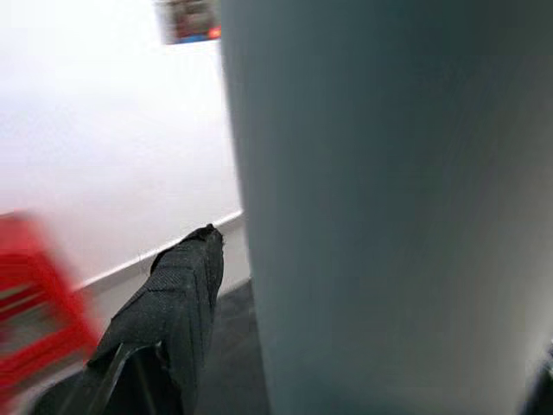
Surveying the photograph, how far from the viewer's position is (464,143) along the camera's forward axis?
6.3 centimetres

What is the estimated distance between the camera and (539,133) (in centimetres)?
6.4

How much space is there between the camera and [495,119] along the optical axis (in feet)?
0.204

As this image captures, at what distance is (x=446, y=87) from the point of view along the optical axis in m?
0.060

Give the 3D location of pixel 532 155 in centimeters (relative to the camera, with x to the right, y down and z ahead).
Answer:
(4.7, -0.9, 6.5)

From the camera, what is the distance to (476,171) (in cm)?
6.5

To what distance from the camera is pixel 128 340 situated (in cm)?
6.1

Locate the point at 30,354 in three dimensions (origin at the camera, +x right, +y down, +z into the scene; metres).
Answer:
(-0.645, 0.390, 0.899)

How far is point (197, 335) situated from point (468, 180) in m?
0.064

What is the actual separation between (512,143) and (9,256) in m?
1.037

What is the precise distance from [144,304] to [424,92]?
65 millimetres

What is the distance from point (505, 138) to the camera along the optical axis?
2.50 inches

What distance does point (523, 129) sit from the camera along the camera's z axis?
0.207 ft

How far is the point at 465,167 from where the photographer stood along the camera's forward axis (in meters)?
0.065

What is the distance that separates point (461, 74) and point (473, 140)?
1.2 centimetres

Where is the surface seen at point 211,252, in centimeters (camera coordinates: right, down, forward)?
(-1.8, 1.3, 9.3)
